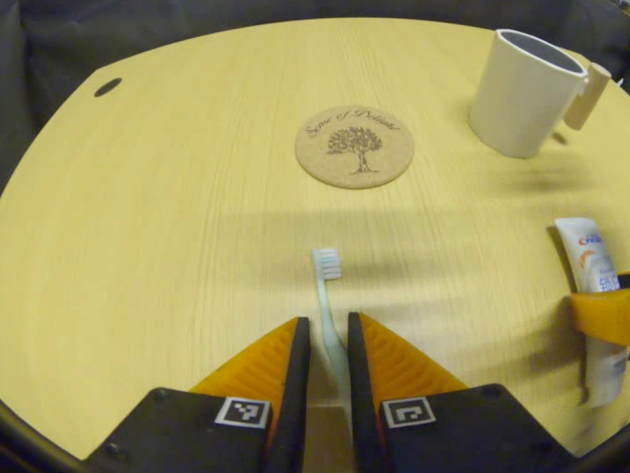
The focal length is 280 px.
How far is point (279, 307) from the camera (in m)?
0.156
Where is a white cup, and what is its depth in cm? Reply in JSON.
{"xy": [534, 80], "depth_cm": 14.2}
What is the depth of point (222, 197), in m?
0.203
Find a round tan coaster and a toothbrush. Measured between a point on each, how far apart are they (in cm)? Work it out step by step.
Round tan coaster: pixel (354, 141), depth ≈ 21.6 cm
Toothbrush: pixel (326, 258), depth ≈ 17.0 cm
Offset across the image ≈ 9.5 cm
Depth offset = 21.6 − 17.0 = 4.6 cm
Distance = √(offset across the image² + depth offset²) = √(9.5² + 4.6²) = 10.6 cm
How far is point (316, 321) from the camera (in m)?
0.150
